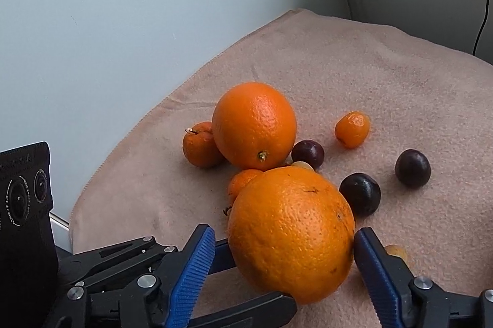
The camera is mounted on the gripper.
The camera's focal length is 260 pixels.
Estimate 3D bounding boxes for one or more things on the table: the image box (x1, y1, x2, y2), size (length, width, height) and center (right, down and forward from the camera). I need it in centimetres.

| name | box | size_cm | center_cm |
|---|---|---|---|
| dark purple grape | [395, 149, 431, 188] | [2.1, 2.0, 1.8] | [10.4, 0.4, 14.0] |

